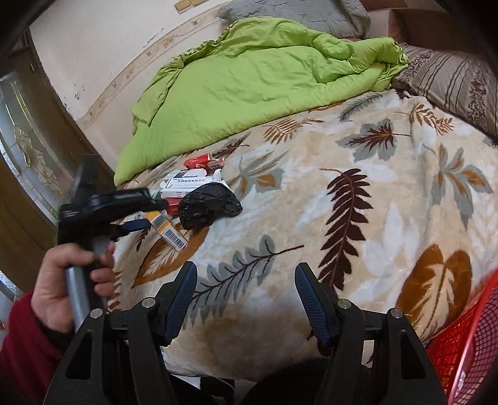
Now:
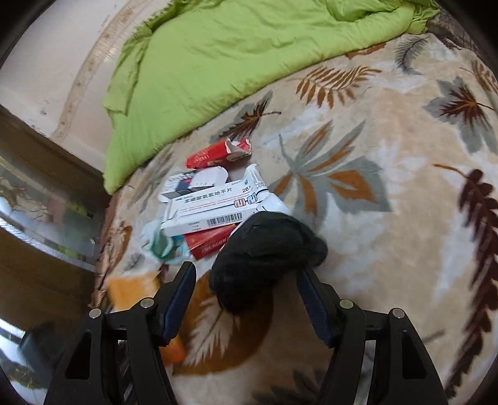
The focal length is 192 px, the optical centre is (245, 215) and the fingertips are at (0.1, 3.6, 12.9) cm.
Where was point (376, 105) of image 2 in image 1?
[298, 140]
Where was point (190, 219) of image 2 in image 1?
[177, 190]
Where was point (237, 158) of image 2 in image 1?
[214, 166]
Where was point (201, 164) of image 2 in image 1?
[192, 165]
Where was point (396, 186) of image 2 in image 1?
[289, 179]
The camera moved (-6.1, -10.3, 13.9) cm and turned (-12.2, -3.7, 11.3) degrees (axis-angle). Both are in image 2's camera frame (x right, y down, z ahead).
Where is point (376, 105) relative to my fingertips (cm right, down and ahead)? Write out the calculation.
Match in image 1: (298, 140)
Lens distortion: too large to triangulate
Depth by eye ≈ 15.0 cm
Right of the camera ≈ 14.7 cm
Down from the camera ≈ -12.3 cm
From the fingertips = (right, down, depth) - fingertips = (14.7, -12.3, 15.0) - (0.1, 3.6, 12.9) = (14.6, -15.9, 2.1) cm
Between the fingers? no
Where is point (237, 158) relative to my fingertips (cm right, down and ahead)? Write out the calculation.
Match in image 1: (214, 166)
Lens distortion: small
With the camera's turn undone = (214, 166) rotated by (12.2, 3.7, -11.3) degrees = (211, 127)
Disparity in y = 127 - 158 = -31 px
Pixels from centre = 127 - 215 = -88 px
Depth = (focal length × move down - pixels from centre × move ahead) / disparity = (192 × (-10.3) - (-88) × 13.9) / (-31) = (-1977.6 - (-1223.2)) / (-31) = -754.4 / (-31) = 24.3 cm
Right of the camera ≈ -1.0 cm
Down from the camera ≈ -7.5 cm
From the fingertips = (right, down, depth) - fingertips = (-1.0, -7.5, 24.3) - (0.1, 3.6, 12.9) = (-1.1, -11.1, 11.4) cm
Between the fingers? no
